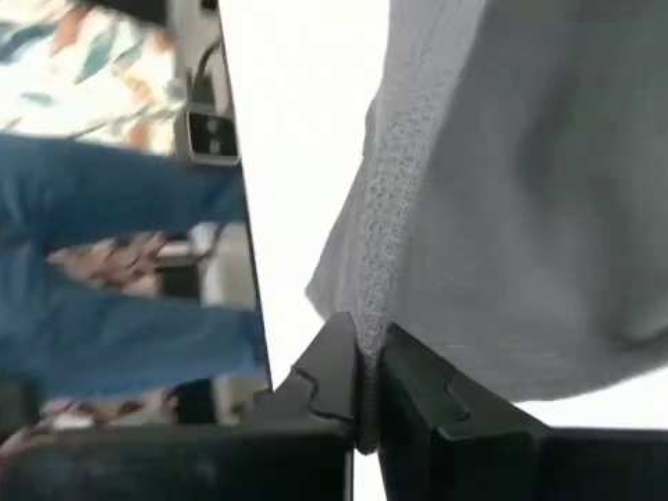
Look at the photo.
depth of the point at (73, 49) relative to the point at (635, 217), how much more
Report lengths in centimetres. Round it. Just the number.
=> 178
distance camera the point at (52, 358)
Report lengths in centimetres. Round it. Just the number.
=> 59
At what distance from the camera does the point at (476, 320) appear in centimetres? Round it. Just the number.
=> 21
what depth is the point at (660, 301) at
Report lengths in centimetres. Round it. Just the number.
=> 17
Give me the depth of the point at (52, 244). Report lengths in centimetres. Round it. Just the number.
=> 66
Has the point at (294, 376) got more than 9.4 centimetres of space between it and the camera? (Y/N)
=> N
